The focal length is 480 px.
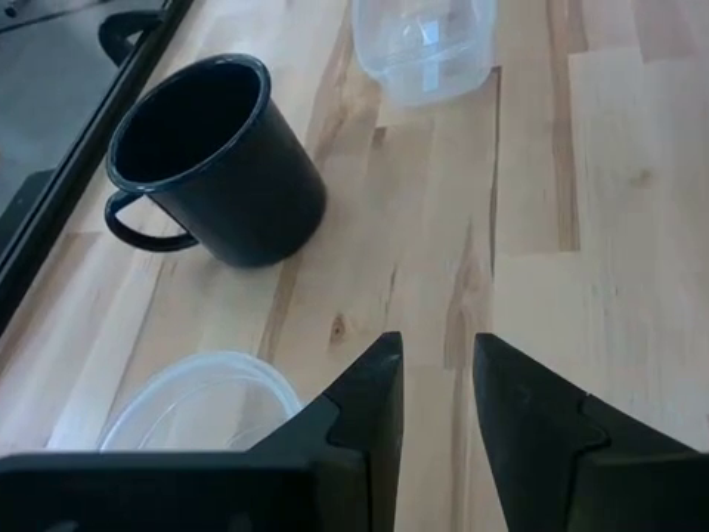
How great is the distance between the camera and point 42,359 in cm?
34.6

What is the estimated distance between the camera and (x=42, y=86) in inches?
105.83

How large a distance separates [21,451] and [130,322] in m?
0.10

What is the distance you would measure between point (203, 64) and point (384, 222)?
0.14m

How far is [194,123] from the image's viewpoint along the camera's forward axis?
30.8 cm

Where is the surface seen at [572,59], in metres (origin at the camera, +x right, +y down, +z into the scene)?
(0.144, -0.136, 0.304)

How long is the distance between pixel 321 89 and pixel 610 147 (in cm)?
22.8

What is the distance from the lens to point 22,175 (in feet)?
7.35

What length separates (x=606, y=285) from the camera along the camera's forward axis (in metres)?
0.22

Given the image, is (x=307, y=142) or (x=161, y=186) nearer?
(x=161, y=186)

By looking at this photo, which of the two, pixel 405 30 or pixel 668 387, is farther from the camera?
pixel 405 30

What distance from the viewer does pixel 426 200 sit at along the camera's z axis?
11.40 inches

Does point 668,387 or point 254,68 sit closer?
point 668,387

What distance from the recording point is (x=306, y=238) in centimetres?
30.8

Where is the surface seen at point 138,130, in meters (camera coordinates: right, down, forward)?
(-0.126, -0.079, 0.291)

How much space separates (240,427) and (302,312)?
0.07 metres

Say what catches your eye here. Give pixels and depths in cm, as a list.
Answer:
- side handle [152,241]: 31.8 cm

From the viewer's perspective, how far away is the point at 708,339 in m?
0.19
